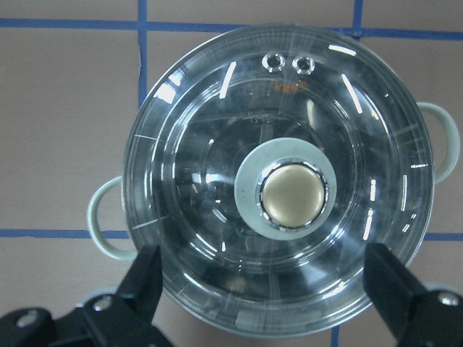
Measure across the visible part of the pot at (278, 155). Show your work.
Physical span: about 23.5 cm
Edges: (178, 302), (376, 56)
Apparent span = sqrt((376 - 178)^2 + (302 - 56)^2) = 316 px
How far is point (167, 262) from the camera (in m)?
0.265
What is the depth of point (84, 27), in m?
0.370
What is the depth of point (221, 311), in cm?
26.6
